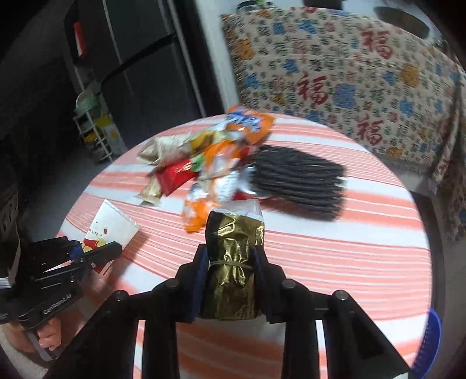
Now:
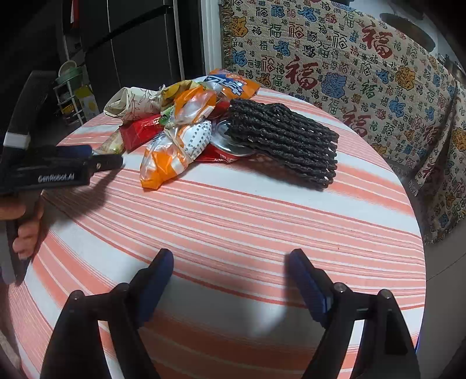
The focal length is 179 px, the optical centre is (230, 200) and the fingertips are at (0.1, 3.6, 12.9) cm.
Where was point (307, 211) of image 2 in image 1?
[317, 241]
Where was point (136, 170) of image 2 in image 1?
[178, 214]
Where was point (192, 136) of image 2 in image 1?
[223, 187]
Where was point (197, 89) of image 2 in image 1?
[222, 143]
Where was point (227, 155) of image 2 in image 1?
[252, 198]
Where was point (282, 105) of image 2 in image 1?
[295, 150]
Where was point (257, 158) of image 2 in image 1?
[277, 197]
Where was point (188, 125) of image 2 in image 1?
[219, 177]
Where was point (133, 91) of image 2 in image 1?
[162, 141]
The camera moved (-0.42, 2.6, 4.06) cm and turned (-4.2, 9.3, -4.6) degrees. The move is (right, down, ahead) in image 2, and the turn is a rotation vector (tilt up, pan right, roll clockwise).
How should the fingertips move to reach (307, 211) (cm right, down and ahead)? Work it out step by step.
Match in image 1: (317, 241)
Lens distortion: too large to triangulate
Depth by eye ≈ 13.8 cm
Right of the camera ≈ 6.3 cm
Down from the camera ≈ 0.9 cm
Offset = (right, down, depth) - fingertips = (6.3, 0.9, 13.8) - (0.1, 3.6, 12.9) = (6.2, -2.7, 0.9) cm
Would closing now pinch that exact spot? no
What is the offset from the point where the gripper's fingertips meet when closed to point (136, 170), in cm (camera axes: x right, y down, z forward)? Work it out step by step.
Match in image 1: (178, 214)
Lens distortion: too large to triangulate
Depth by eye ≈ 16.9 cm
Right of the camera ≈ -10.0 cm
Down from the camera ≈ -3.2 cm
Offset = (right, down, depth) - fingertips = (-10.0, -3.2, 16.9) - (0.1, 3.6, 12.9) = (-10.1, -6.8, 4.0) cm
Would closing now pinch that exact spot? no
